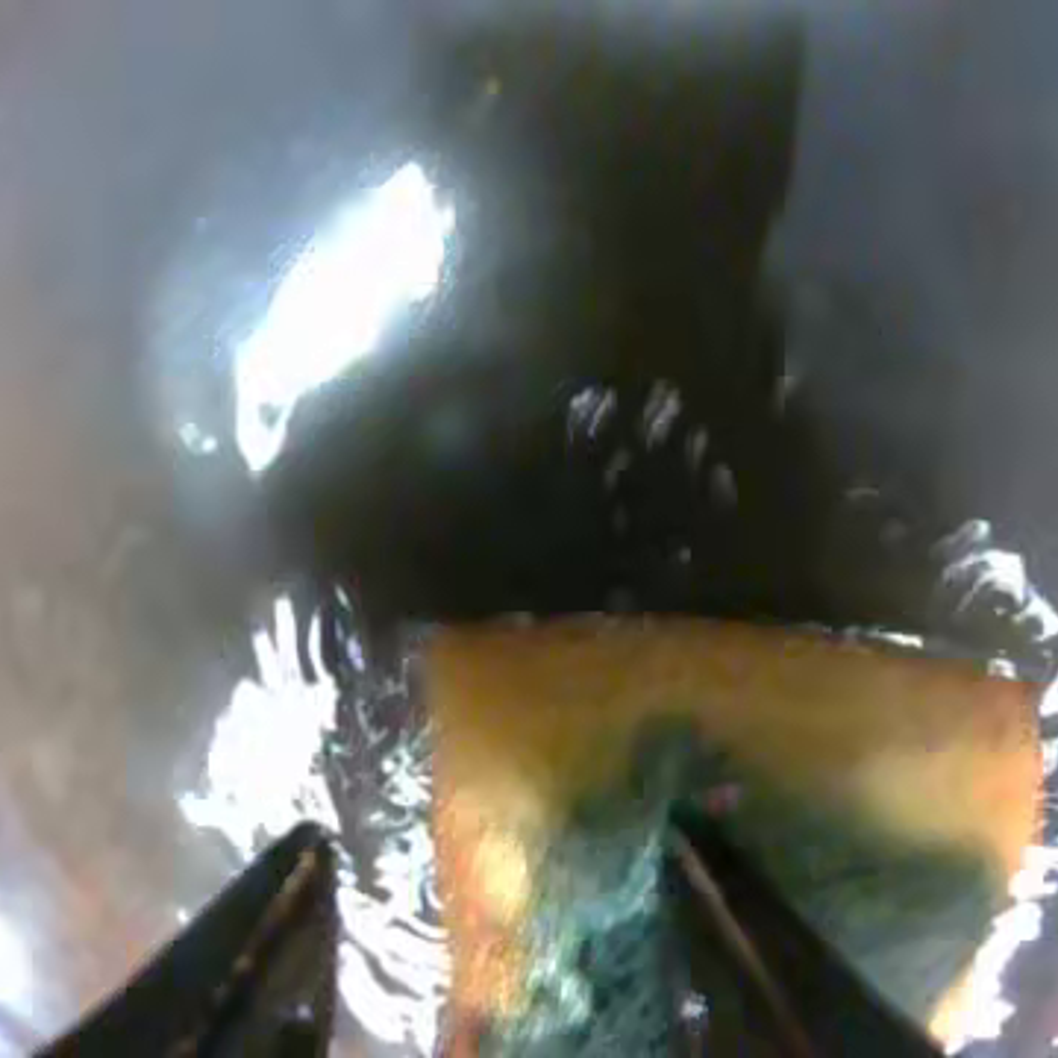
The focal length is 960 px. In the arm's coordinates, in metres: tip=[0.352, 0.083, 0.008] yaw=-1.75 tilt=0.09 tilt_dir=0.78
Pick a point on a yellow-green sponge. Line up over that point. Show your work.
Yellow-green sponge: at (739, 780)
Going straight down, the gripper lands at: (492, 875)
Gap right in the image ~ 0.021 m
Gap up in the image ~ 0.020 m
Image right, in the arm's axes = (cos(yaw), sin(yaw)) = (cos(-1.75), sin(-1.75)) = (-0.178, -0.984)
Image up, in the arm's axes = (-sin(yaw), cos(yaw)) = (0.984, -0.178)
Move = gap right * image right + gap up * image up = 0.021 * (-0.178, -0.984) + 0.020 * (0.984, -0.178) = (0.016, -0.024) m
Target = tip + move = (0.352, 0.083) + (0.016, -0.024) = (0.368, 0.059) m
Length of the move = sqrt(0.016**2 + (-0.024)**2) = 0.029 m
Already lined up (within 0.02 m)? 0.029 >= 0.02, so no
